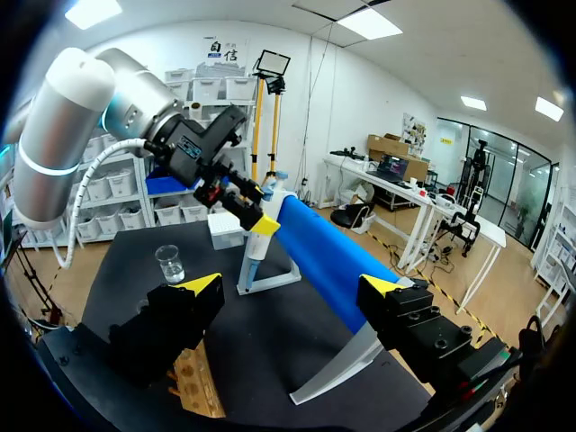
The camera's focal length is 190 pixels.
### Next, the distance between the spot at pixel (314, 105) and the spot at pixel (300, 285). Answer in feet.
Around 8.4 feet, point to point.

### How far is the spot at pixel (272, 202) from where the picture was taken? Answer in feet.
Close to 0.9 feet.

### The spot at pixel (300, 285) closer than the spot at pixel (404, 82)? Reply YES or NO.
YES

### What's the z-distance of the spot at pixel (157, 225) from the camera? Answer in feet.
The depth is 5.5 feet.

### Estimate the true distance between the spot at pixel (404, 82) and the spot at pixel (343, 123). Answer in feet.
They're about 7.0 feet apart.

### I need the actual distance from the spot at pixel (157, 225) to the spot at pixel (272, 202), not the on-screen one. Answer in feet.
Close to 6.6 feet.

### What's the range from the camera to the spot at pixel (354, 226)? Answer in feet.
5.5 feet, roughly.

